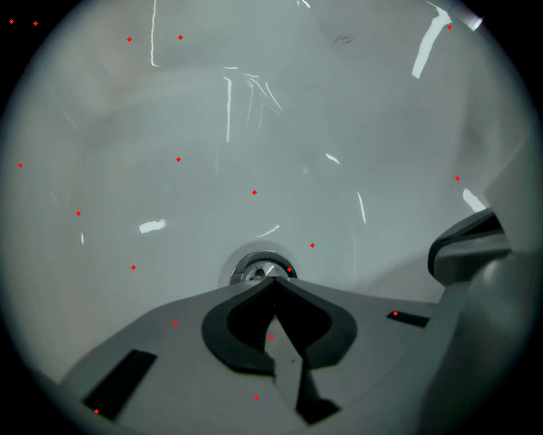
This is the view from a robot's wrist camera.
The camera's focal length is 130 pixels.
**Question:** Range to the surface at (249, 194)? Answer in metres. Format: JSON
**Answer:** {"answer_m": 0.136}

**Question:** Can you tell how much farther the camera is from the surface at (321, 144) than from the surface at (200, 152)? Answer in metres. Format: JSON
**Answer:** {"answer_m": 0.062}

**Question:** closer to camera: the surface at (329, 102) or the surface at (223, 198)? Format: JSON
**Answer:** {"answer": "surface at (223, 198)"}

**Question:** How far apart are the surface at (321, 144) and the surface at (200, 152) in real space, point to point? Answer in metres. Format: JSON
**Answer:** {"answer_m": 0.189}

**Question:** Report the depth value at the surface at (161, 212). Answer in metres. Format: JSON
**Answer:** {"answer_m": 0.098}

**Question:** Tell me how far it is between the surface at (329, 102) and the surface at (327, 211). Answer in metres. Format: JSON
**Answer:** {"answer_m": 0.216}

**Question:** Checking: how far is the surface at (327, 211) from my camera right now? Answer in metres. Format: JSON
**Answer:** {"answer_m": 0.162}

